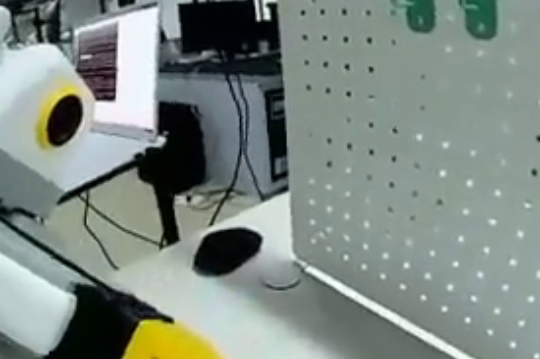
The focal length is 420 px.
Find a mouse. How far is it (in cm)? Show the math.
Position in the image: (226, 250)
Endpoints: (197, 252), (256, 252)
Size in pixels = 256 - 197 = 59 px
True size: about 8.0 cm
Depth = focal length * true size / size in pixels = 420 * 8.0 / 59 = 56.9 cm
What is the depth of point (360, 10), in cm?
30.8
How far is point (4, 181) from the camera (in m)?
0.142
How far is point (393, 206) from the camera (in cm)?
36.8
